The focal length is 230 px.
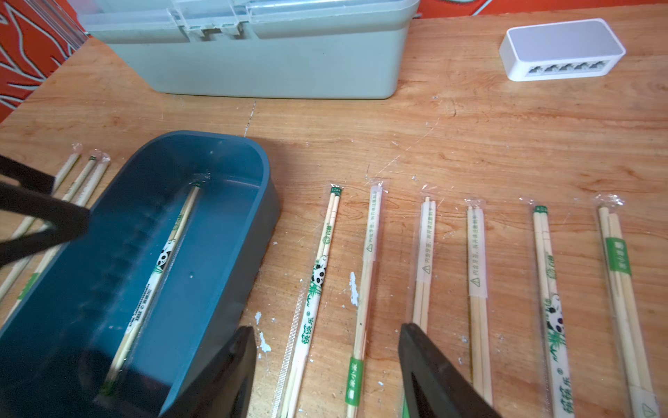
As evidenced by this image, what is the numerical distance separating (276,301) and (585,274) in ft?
0.856

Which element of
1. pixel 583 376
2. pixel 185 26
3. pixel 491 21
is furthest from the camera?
pixel 491 21

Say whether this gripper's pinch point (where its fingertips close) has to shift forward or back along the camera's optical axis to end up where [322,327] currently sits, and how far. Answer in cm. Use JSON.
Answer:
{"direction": "forward", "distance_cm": 10.8}

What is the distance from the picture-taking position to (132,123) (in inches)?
15.37

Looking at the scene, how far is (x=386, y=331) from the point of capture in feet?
0.638

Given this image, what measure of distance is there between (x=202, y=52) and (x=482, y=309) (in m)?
0.398

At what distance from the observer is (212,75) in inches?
13.07

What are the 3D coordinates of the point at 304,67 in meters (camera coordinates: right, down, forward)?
(-0.027, -0.155, 0.285)

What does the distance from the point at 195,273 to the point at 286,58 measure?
0.815ft

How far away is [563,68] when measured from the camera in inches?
10.80

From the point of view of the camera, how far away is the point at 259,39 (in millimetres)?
263

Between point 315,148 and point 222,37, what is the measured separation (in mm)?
158

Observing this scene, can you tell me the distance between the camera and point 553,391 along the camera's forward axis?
0.159 metres

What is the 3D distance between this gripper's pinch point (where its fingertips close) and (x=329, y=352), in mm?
118

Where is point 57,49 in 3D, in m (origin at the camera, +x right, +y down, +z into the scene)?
(-0.676, -0.359, 0.583)

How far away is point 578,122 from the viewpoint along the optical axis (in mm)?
251

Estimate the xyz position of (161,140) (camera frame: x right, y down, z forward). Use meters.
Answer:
(-0.178, -0.063, 0.252)

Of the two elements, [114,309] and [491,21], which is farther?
[491,21]

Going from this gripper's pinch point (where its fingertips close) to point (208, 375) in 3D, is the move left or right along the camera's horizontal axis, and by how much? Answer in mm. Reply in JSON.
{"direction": "left", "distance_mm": 35}

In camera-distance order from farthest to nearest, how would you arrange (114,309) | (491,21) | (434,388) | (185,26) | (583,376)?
(491,21) > (185,26) > (114,309) > (583,376) > (434,388)

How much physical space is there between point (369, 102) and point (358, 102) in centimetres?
1.5

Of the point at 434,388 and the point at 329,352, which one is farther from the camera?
the point at 329,352

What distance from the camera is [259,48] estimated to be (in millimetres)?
274

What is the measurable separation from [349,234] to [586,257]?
7.81 inches

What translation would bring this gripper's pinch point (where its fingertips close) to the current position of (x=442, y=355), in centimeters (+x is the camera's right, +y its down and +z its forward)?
(3.7, -0.4, -1.9)

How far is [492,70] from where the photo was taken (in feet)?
1.007

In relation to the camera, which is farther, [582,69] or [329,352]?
[582,69]
